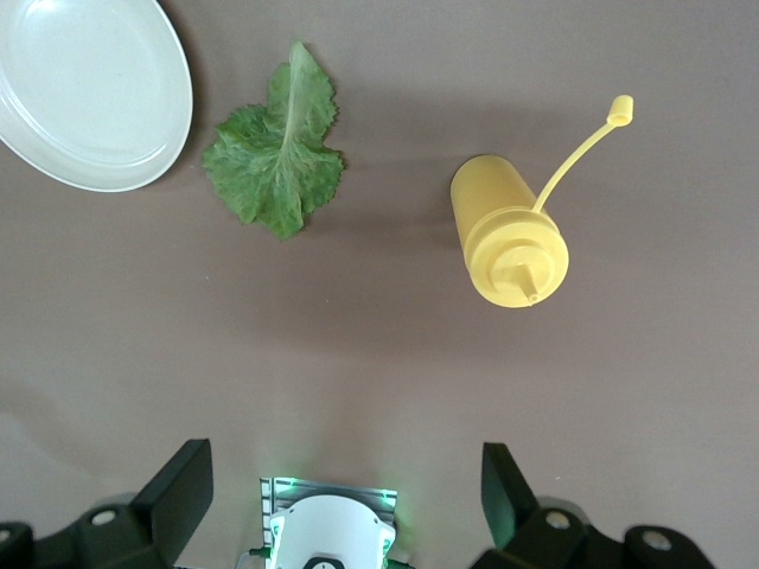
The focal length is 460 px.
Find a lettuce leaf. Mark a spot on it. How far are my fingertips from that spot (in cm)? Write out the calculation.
Where the fingertips would meet: pixel (352, 453), depth ≈ 16.4 cm
Lettuce leaf: pixel (273, 171), depth ≈ 42.0 cm
Ahead = object depth - fingertip depth = 42.0 - 16.4 = 25.6 cm
Right of the fingertips ≈ -8.9 cm
Down from the fingertips ≈ -16.5 cm
Distance = √(ahead² + right² + down²) = √(25.6² + (-8.9)² + (-16.5)²) = 31.7 cm
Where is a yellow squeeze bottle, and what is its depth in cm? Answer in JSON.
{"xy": [512, 243], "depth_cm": 27.8}
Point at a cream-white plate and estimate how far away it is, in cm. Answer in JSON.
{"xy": [96, 88], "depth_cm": 40.2}
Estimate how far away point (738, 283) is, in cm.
46.5
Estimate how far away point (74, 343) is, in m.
0.551
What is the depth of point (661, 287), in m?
0.472
